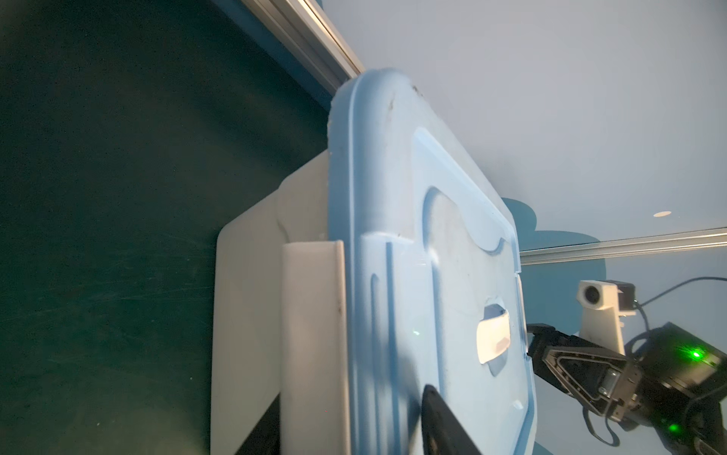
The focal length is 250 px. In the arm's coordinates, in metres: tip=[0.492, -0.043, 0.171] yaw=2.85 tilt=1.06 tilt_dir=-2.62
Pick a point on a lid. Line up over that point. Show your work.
Lid: at (420, 218)
Spot straight below the gripper: (355, 399)
Error right in the picture ≈ 0.019 m
Error up in the picture ≈ 0.065 m
Picture right, in the arm's axes = (cos(yaw), sin(yaw)) = (cos(2.85), sin(2.85)) = (-0.958, 0.287)
Picture up, in the arm's axes = (-sin(yaw), cos(yaw)) = (-0.287, -0.958)
Move = error right × picture right + error up × picture up = 0.019 × (-0.958, 0.287) + 0.065 × (-0.287, -0.958) = (-0.037, -0.057) m
Target = tip + move = (0.492, -0.043) + (-0.037, -0.057) = (0.455, -0.100) m
Length of the move = √((-0.037)² + (-0.057)²) = 0.068 m
Lined up before the move (within 0.02 m)? 0.068 ≥ 0.02, so no
